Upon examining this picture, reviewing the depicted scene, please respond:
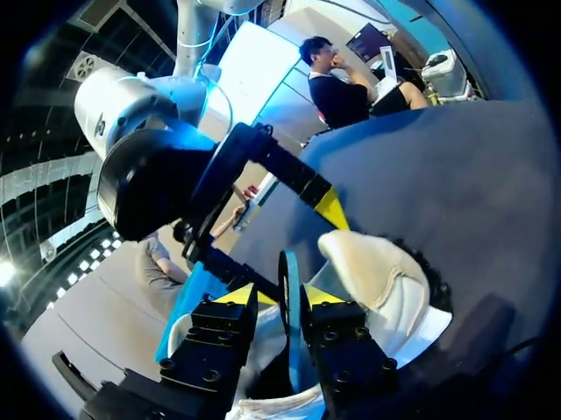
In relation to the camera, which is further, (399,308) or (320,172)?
(320,172)

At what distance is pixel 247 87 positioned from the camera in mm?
1497

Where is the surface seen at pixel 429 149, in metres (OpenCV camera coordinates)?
(0.219, -0.094, 0.190)

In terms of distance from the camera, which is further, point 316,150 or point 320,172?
point 316,150

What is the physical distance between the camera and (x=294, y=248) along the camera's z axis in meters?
0.40

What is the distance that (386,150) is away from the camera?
11.45 inches

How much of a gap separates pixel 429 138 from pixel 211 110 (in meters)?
2.23

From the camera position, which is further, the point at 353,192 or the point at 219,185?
the point at 353,192

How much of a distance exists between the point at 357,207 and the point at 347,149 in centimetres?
23.4

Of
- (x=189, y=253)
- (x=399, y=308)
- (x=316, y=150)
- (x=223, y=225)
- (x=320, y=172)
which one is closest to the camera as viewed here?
(x=399, y=308)

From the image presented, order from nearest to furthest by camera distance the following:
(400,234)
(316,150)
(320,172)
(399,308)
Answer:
(399,308) → (400,234) → (320,172) → (316,150)

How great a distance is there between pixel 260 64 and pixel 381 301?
187.6 cm

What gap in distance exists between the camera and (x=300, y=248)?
37.3cm

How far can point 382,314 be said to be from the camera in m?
0.07

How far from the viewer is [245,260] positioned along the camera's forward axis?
0.64 meters

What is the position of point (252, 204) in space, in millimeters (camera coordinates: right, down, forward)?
(-244, -91, 1718)

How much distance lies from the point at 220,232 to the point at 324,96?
1576mm

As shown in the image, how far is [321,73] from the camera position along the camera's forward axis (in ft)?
3.05

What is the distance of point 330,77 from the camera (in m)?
0.90

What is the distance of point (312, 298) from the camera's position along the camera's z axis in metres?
0.09

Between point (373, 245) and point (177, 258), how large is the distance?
2686 mm

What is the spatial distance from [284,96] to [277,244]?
180.2 cm

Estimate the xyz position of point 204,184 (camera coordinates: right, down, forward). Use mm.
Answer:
(-54, -22, 127)
